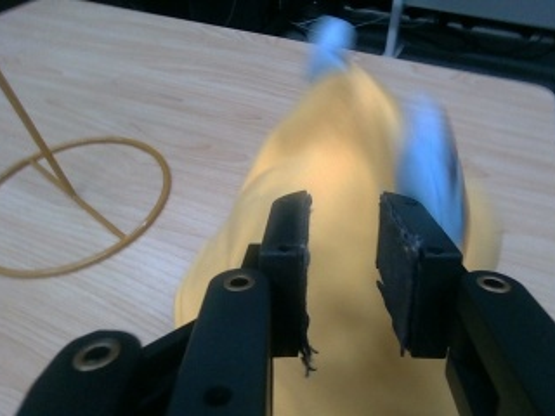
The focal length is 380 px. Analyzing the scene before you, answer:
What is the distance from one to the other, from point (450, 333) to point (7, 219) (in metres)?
0.36

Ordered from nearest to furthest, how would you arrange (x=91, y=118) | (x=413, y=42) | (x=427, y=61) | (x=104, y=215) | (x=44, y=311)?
(x=44, y=311)
(x=104, y=215)
(x=91, y=118)
(x=427, y=61)
(x=413, y=42)

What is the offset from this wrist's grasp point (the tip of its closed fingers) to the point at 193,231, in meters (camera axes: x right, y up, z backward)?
(-0.083, -0.012, -0.193)

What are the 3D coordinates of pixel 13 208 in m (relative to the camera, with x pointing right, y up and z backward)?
(-0.220, -0.001, -0.331)

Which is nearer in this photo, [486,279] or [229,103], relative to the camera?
[486,279]

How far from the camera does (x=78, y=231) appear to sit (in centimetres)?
31.0

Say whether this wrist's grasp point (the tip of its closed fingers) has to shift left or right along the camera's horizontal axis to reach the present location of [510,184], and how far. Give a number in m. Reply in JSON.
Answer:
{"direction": "right", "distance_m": 0.191}

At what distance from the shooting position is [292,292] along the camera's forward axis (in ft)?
0.25

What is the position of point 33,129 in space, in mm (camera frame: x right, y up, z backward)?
(-175, 57, -285)

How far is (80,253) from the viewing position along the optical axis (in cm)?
29.5

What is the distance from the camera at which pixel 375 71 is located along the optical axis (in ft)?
1.51

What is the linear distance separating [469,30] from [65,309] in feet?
7.32

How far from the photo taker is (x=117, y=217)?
12.54 inches

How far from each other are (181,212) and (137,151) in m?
0.10

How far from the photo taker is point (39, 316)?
0.860 feet

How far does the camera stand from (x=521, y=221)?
292mm

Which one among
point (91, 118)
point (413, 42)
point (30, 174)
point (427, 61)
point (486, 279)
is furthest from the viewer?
point (413, 42)

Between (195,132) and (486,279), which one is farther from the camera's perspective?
(195,132)

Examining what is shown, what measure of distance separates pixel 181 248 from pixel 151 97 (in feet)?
0.74

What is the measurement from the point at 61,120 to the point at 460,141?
416 mm

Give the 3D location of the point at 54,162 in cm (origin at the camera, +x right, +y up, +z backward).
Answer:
(-17.3, 3.6, -30.7)

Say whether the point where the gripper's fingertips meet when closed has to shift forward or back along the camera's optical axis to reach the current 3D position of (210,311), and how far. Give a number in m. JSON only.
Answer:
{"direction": "back", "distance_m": 0.048}

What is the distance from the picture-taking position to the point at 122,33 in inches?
22.07

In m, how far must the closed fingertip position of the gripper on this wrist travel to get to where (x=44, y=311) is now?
0.24

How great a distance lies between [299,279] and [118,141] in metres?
0.36

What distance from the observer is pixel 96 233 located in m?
0.31

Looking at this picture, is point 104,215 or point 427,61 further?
point 427,61
